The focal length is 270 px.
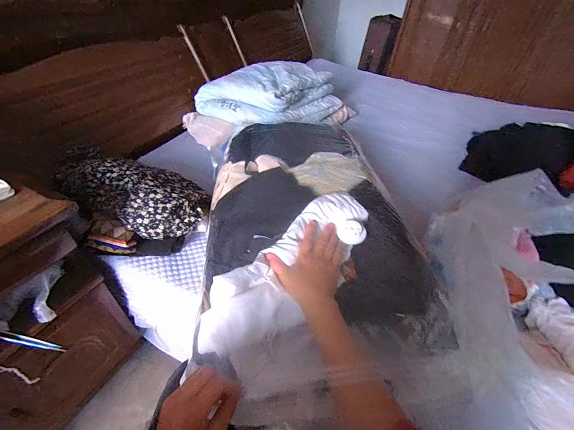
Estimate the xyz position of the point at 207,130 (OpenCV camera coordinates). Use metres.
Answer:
(-0.286, -0.302, 0.957)

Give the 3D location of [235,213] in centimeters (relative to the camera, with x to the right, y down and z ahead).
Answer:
(-10.5, -0.4, 54.9)

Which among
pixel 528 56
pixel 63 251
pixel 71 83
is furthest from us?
pixel 528 56

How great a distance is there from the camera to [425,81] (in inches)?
79.74

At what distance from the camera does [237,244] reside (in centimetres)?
50.1

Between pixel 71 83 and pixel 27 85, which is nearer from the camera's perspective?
pixel 27 85

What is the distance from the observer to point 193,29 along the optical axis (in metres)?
1.071

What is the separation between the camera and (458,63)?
6.104 ft

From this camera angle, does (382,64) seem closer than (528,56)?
No

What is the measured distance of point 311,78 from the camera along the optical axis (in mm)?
1039

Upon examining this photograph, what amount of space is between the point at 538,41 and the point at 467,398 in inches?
82.35

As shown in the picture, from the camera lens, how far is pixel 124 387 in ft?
2.723

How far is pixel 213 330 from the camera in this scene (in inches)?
16.69

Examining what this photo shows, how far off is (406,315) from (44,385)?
0.761 m

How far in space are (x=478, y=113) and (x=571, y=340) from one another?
1.214m

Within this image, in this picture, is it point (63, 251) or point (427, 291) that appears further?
point (63, 251)

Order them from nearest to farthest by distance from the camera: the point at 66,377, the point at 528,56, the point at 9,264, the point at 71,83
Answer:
the point at 9,264 → the point at 66,377 → the point at 71,83 → the point at 528,56

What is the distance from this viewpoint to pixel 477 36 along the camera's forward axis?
1731mm

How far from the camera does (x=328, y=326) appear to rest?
17.50 inches

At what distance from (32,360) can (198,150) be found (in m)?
0.693

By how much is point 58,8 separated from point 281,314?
988mm

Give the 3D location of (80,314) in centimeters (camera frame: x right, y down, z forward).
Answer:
(-46.0, 22.2, 59.5)

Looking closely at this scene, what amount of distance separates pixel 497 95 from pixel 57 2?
7.522 ft
